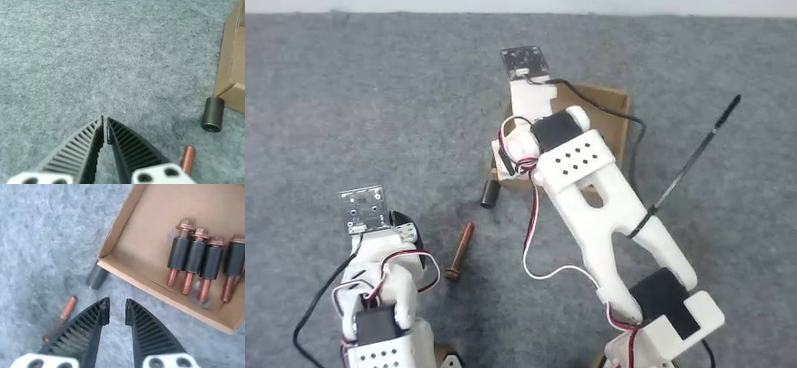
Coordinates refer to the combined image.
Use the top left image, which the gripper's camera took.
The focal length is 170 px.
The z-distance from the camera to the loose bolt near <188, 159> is 16 centimeters.
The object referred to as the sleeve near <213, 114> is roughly 4 centimeters long.
